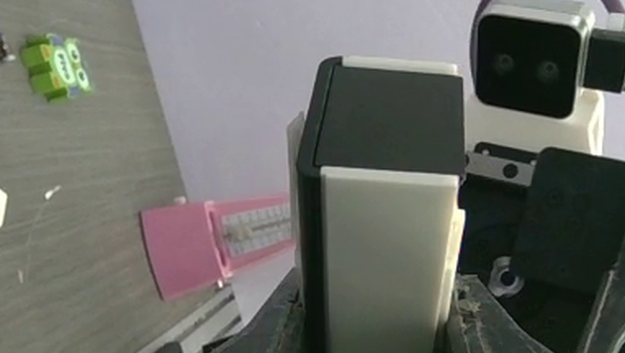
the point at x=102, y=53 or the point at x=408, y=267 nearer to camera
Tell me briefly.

Going with the point at x=408, y=267.

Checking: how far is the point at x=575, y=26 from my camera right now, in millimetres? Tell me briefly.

255 mm, roughly.

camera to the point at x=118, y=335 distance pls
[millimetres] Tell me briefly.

About 627 mm from the camera.

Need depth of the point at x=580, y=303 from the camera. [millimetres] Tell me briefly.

Around 245 mm.

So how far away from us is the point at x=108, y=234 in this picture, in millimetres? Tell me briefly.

Maybe 660 mm.

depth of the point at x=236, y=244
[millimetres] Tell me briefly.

Somewhere near 732 mm.

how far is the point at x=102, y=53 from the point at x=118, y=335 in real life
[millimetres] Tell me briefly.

Estimated: 293 mm.

